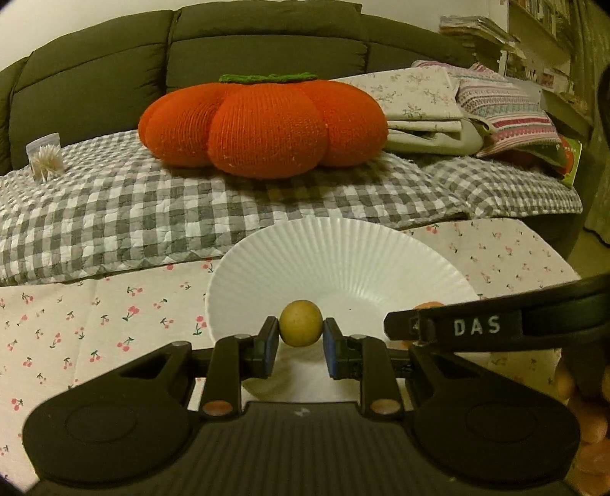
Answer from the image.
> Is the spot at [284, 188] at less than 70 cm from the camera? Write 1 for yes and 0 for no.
1
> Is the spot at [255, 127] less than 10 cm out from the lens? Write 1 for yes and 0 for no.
0
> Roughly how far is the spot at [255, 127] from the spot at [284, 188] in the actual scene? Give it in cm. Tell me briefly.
Around 8.2 cm.
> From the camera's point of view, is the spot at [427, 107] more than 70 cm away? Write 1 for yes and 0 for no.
0
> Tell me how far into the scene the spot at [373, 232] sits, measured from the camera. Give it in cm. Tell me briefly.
Depth: 27.0 cm.
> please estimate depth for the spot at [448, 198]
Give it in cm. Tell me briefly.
Depth: 35.1 cm.
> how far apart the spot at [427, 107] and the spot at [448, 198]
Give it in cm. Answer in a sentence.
It's about 24.2 cm.
